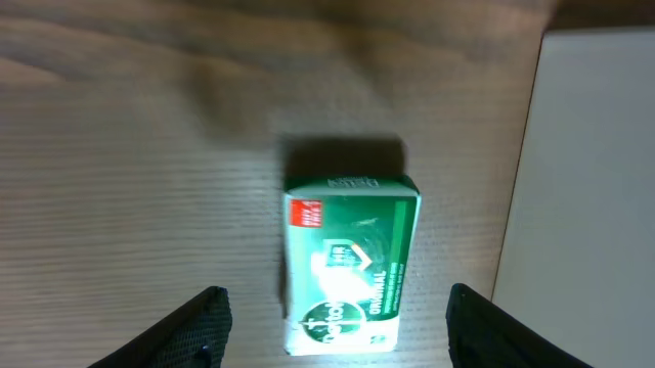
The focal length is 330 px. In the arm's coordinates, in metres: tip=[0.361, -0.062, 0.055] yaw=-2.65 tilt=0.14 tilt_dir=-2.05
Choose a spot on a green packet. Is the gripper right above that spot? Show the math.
Green packet: pixel (351, 215)
Going straight down, the gripper lands at: (316, 234)
Offset right in the picture ≈ 0.014 m
Offset up in the picture ≈ 0.007 m
Picture right, in the arm's axes = (cos(yaw), sin(yaw)) = (cos(-2.65), sin(-2.65)) = (-0.882, -0.472)
Picture up, in the arm's axes = (-sin(yaw), cos(yaw)) = (0.472, -0.882)
Move = offset right × picture right + offset up × picture up = 0.014 × (-0.882, -0.472) + 0.007 × (0.472, -0.882) = (-0.009, -0.013) m
Goal = tip + move = (0.361, -0.062) + (-0.009, -0.013) = (0.352, -0.075) m
Distance to move = √((-0.009)² + (-0.013)²) = 0.016 m
Lined up (within 0.02 m)? 0.016 < 0.02, so yes
